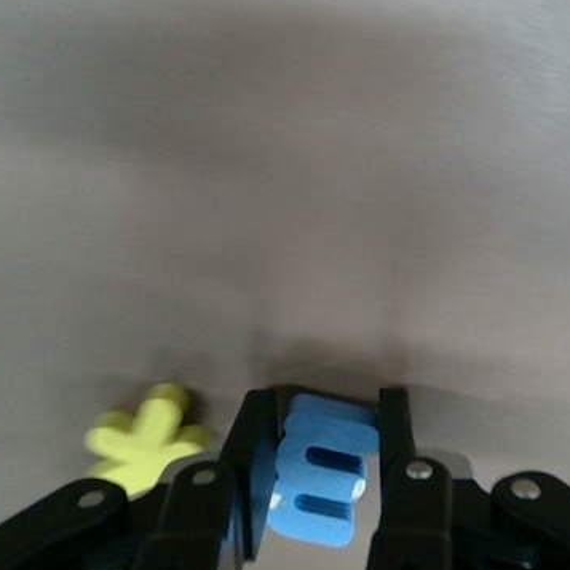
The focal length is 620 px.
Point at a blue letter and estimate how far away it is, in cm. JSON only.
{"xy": [318, 475], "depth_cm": 15.0}
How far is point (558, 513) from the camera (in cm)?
10.2
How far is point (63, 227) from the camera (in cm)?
15.1
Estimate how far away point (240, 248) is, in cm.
15.1
